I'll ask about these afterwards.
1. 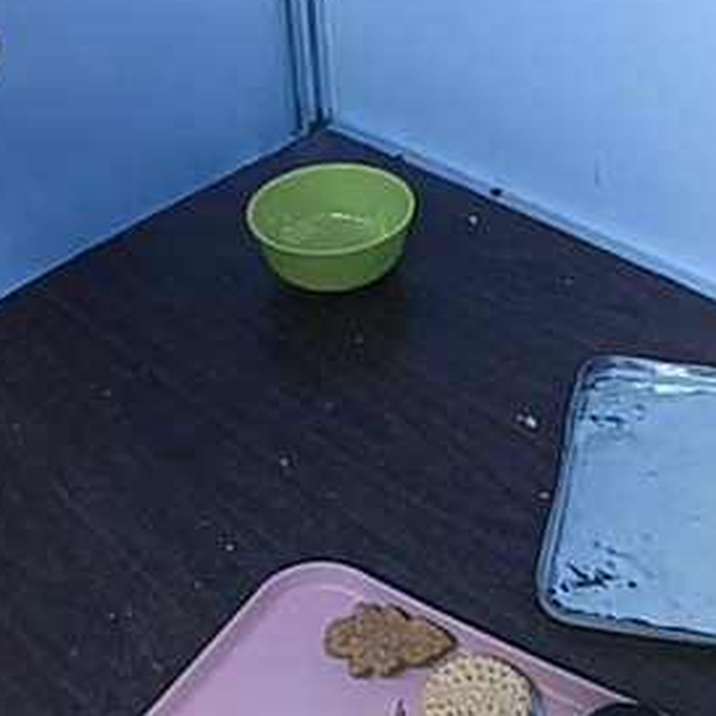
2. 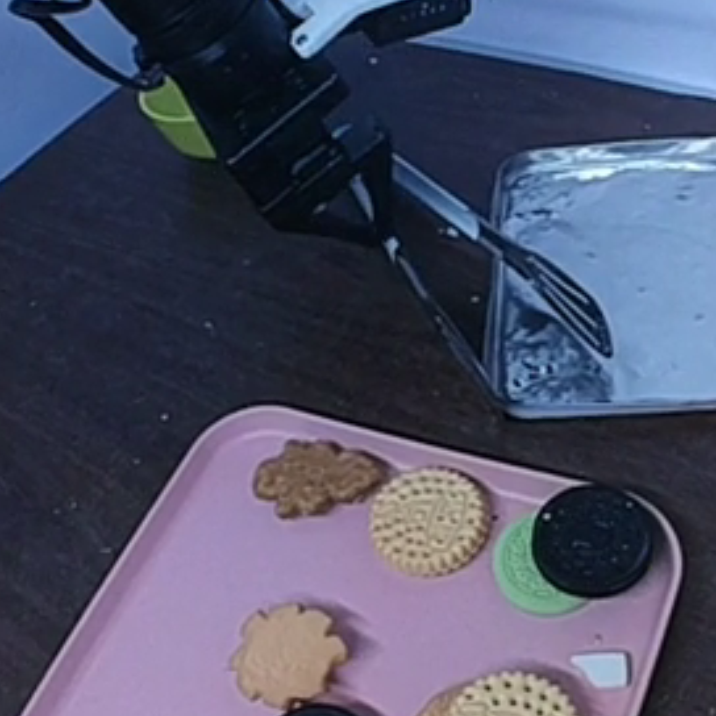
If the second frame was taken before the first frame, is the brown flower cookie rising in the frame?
no
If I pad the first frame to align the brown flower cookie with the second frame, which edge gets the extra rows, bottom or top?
bottom
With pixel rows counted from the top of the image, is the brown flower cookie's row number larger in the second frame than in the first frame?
no
